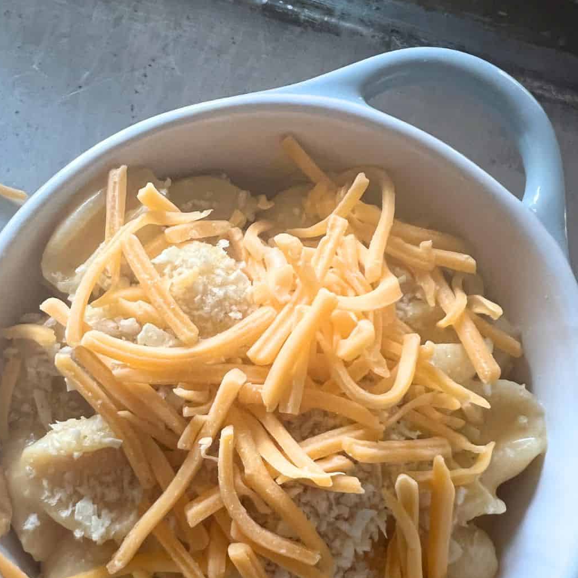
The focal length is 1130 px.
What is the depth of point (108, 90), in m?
0.241
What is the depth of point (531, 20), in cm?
24.7
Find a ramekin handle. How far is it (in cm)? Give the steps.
Location: (480, 89)
Endpoints: (360, 60), (562, 167)
Span in the image = sqrt((562 - 360)**2 + (167 - 60)**2) = 229 px
True span ~ 3.9 cm
Distance = focal length * true span / span in the image = 1130 * 3.9 / 229 = 19.2 cm
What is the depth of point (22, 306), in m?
0.196
